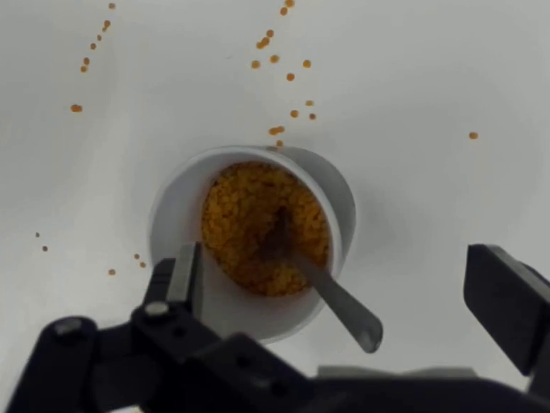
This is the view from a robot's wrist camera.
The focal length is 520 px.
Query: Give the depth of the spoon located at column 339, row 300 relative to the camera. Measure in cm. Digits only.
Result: 18.9
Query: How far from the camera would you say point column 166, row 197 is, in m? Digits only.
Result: 0.223
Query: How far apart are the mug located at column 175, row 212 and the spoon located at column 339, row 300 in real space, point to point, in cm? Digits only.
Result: 8.9
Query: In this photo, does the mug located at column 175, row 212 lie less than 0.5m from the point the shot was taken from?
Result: Yes
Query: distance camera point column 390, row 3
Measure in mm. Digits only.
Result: 282
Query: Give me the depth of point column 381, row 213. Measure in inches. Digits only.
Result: 11.7
